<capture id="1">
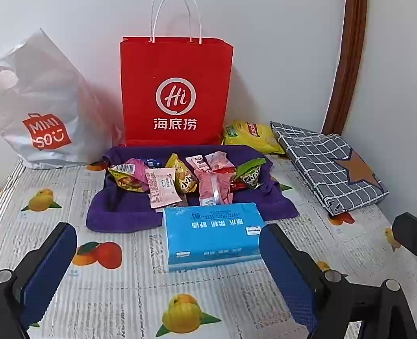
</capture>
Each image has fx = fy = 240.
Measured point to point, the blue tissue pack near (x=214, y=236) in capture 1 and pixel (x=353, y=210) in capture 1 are 38.3 cm apart.
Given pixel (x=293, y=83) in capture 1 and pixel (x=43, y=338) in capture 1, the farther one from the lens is pixel (x=293, y=83) in capture 1.
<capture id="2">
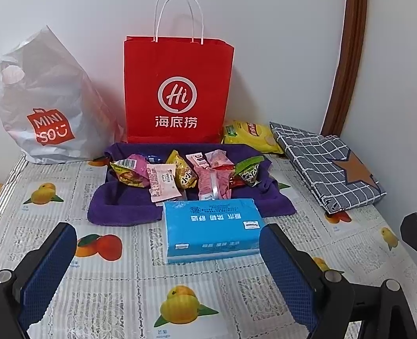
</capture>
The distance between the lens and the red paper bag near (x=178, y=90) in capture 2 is 50.1 cm.
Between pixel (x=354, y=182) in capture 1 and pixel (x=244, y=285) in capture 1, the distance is 42.6 cm.
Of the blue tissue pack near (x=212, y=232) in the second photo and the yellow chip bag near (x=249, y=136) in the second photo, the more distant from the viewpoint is the yellow chip bag.
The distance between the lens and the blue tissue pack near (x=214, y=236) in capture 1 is 33.6 cm.
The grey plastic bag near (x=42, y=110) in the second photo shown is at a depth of 39.3 cm.
